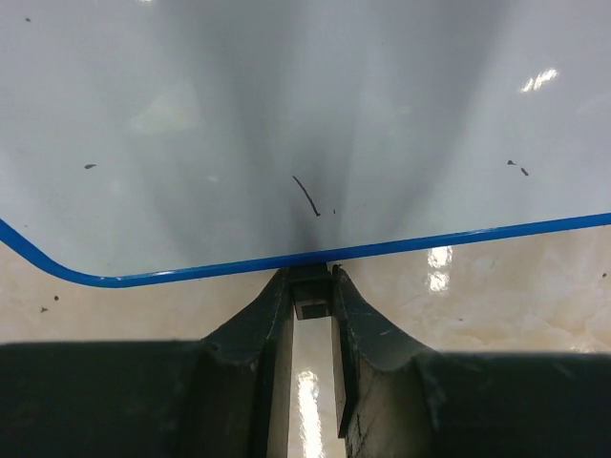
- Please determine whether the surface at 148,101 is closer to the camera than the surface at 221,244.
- Yes
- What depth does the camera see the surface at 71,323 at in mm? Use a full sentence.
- Relative to the camera, the surface at 71,323 sits at a depth of 156 mm.
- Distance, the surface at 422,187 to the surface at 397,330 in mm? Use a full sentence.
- The estimated distance from the surface at 397,330 to the surface at 422,187 is 69 mm.
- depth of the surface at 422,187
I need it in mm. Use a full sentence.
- Looking through the camera, the surface at 422,187 is about 138 mm away.
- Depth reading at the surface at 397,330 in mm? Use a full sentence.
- In this image, the depth of the surface at 397,330 is roughly 85 mm.
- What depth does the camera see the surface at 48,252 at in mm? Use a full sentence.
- From the lens, the surface at 48,252 is about 143 mm away.
